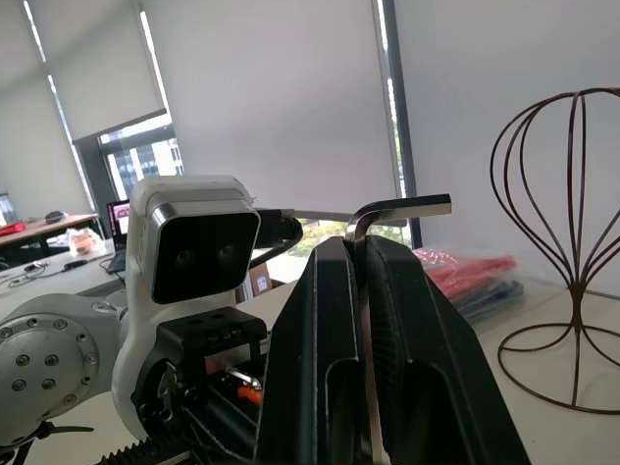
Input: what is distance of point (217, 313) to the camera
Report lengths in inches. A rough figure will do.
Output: 7 in
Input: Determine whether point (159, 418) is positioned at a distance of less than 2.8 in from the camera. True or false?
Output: false
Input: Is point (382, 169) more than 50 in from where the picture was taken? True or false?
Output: false
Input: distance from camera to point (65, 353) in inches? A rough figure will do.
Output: 8 in
